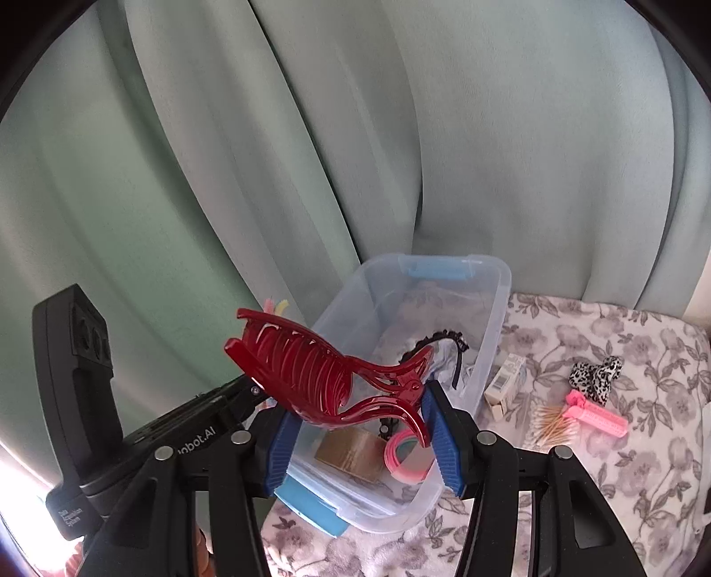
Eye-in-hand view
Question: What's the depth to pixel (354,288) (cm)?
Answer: About 37.1 centimetres.

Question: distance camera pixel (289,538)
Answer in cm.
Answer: About 28.0 centimetres.

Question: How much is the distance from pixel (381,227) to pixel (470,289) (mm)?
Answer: About 162 millimetres.

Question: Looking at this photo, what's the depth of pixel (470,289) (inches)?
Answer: About 13.1 inches.

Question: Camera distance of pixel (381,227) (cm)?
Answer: About 39.7 centimetres.

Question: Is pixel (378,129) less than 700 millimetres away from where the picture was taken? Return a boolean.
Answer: True

